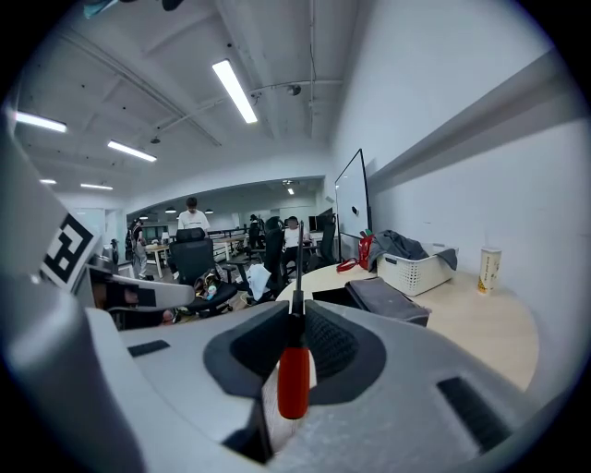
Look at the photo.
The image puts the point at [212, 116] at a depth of 7 ft.
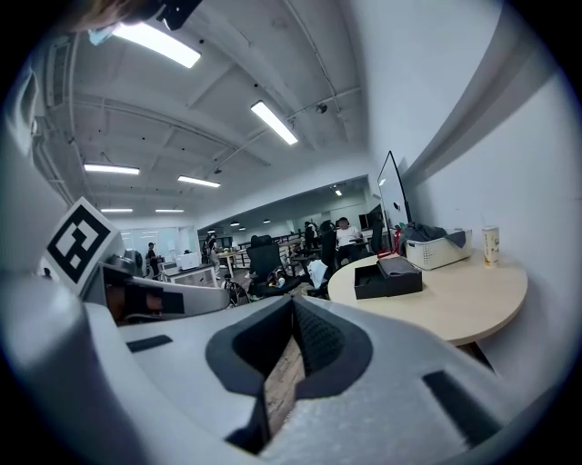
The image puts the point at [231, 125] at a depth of 8 ft.
